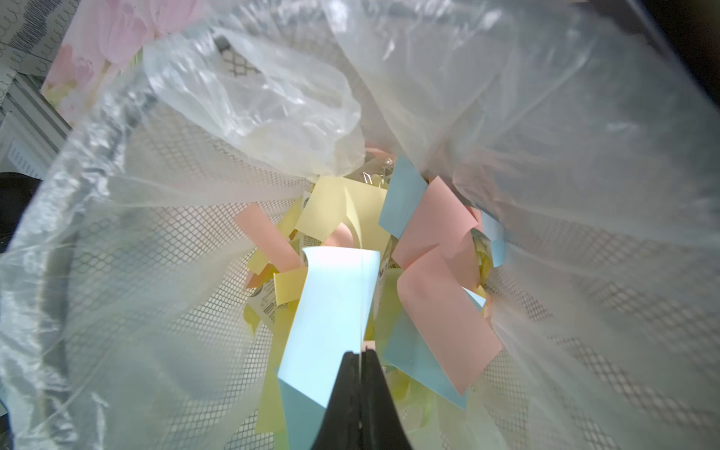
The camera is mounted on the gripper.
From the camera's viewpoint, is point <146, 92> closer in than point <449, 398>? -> Yes
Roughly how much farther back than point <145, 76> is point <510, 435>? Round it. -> Around 5 cm
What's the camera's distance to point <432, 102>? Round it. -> Around 8 cm
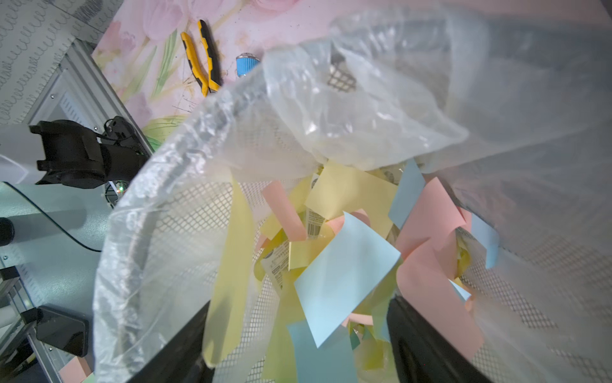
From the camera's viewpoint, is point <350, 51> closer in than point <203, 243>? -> Yes
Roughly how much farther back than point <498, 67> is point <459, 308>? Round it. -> Around 11 cm
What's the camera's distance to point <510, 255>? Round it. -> Around 15 cm
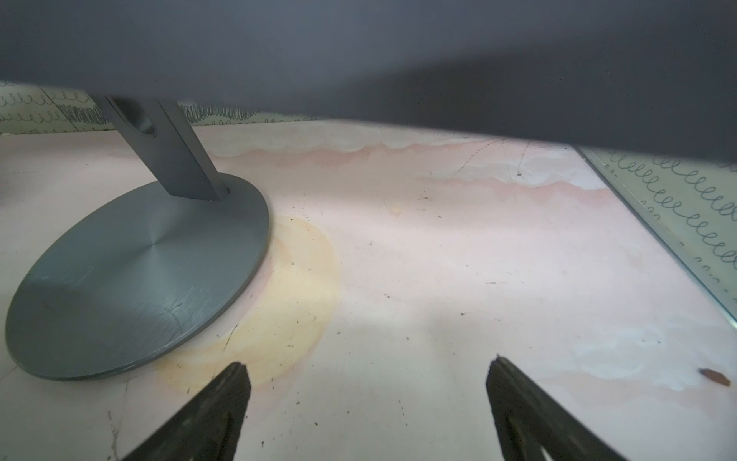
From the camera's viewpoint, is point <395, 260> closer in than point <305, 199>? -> Yes
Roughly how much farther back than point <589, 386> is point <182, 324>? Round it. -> Around 3 cm
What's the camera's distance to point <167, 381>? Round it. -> Around 17 cm
